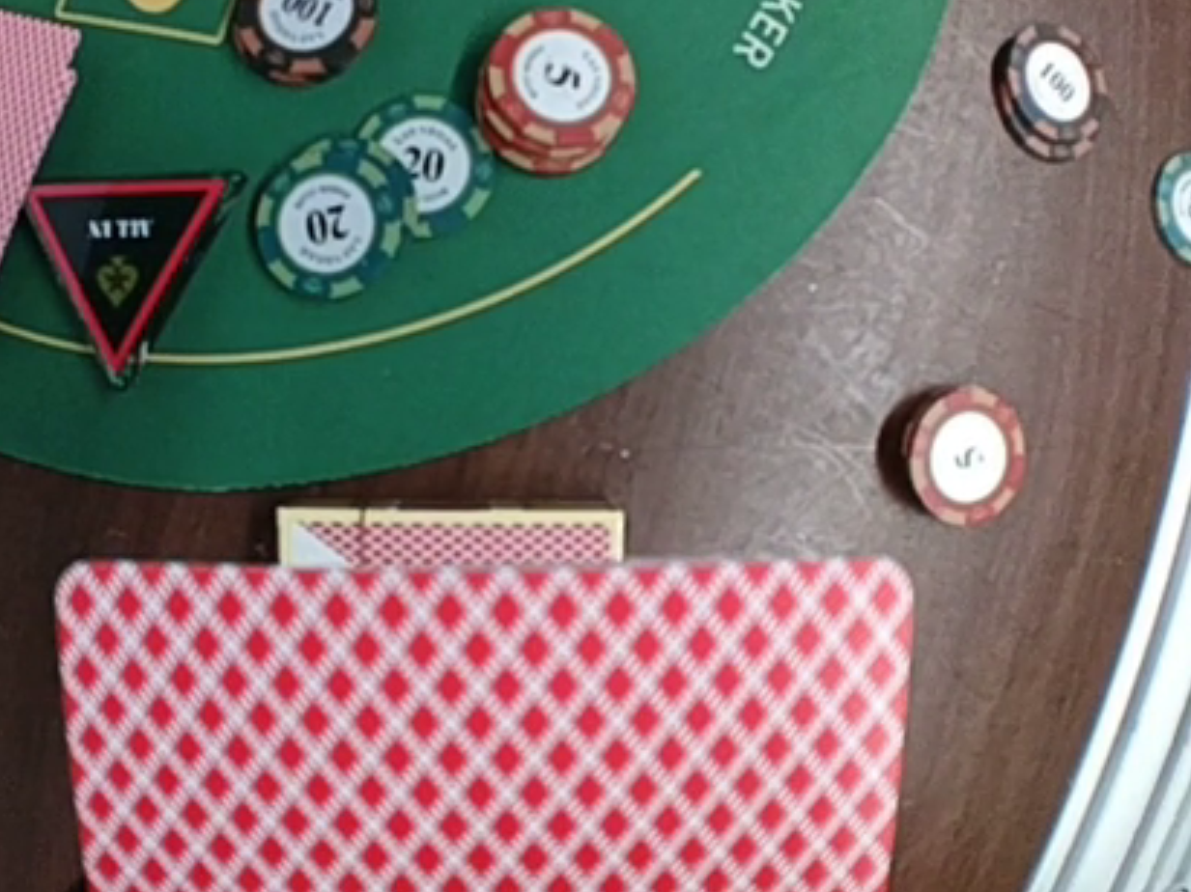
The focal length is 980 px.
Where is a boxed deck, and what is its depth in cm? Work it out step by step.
Position in the image: (450, 534)
Opposite edges: (276, 538), (624, 538)
Apparent size = 624 - 276 = 348 px
True size: about 9.1 cm
Distance from the camera = focal length * true size / apparent size = 980 * 9.1 / 348 = 25.6 cm
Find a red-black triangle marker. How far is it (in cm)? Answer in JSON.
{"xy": [126, 259], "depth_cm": 25.5}
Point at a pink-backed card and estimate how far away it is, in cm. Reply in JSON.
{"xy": [488, 800], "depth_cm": 6.5}
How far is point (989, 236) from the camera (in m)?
0.270
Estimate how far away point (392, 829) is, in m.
0.065
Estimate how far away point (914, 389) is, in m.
0.271
